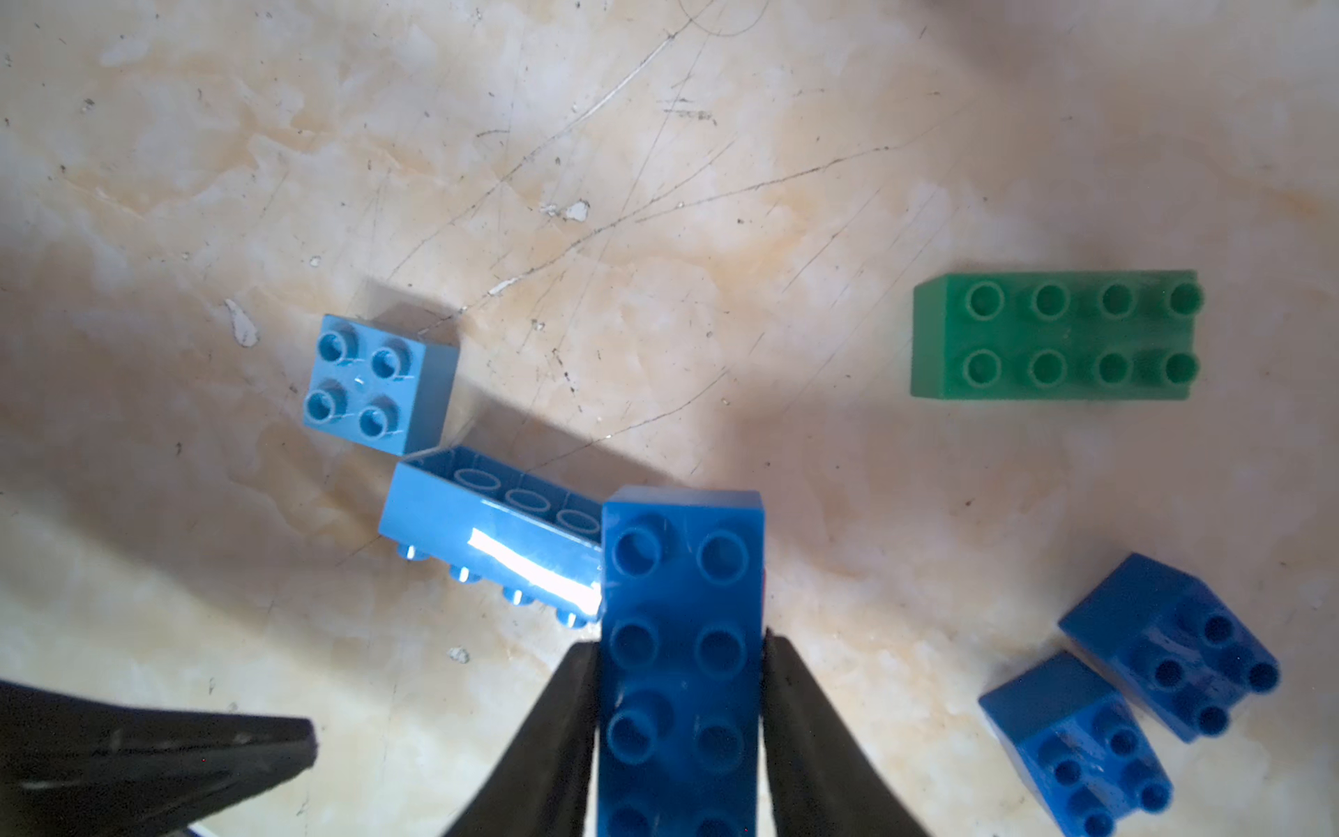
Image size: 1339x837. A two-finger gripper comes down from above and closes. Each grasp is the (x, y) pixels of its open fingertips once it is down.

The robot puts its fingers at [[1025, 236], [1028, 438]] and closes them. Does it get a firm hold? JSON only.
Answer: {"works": true}

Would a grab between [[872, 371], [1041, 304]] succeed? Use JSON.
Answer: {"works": false, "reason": "finger_hits_object"}

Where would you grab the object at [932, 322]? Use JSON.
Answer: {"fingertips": [[1029, 436], [1036, 241]]}

